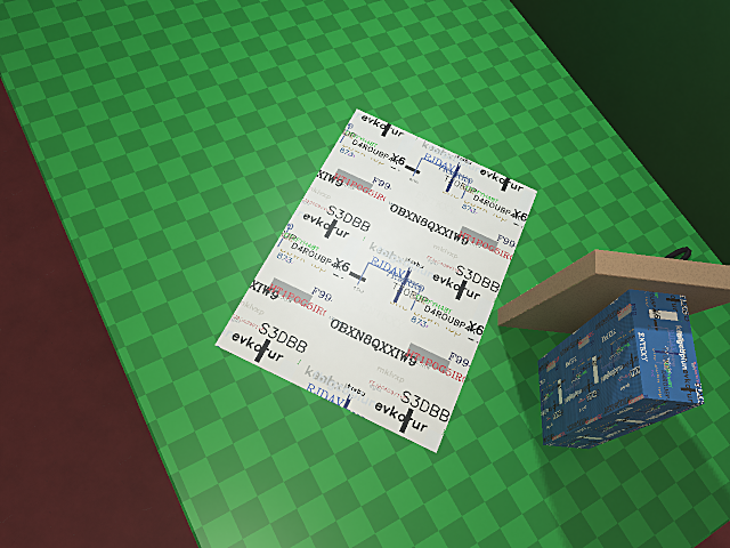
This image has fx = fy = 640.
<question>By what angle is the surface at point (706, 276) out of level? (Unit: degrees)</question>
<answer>10 degrees</answer>
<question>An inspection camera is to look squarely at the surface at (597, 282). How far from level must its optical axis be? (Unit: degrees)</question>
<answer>10 degrees</answer>
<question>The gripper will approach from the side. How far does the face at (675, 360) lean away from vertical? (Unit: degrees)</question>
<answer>90 degrees</answer>
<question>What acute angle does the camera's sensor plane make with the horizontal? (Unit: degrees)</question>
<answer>27 degrees</answer>
